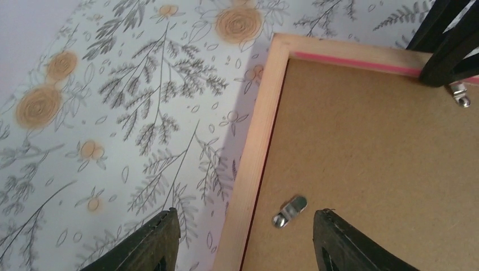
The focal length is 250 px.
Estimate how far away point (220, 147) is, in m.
0.17
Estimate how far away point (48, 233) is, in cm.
16.6
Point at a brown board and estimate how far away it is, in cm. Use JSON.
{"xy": [373, 152], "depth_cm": 14.8}
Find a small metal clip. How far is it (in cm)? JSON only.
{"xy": [295, 206], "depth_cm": 14.2}
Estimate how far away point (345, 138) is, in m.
0.15
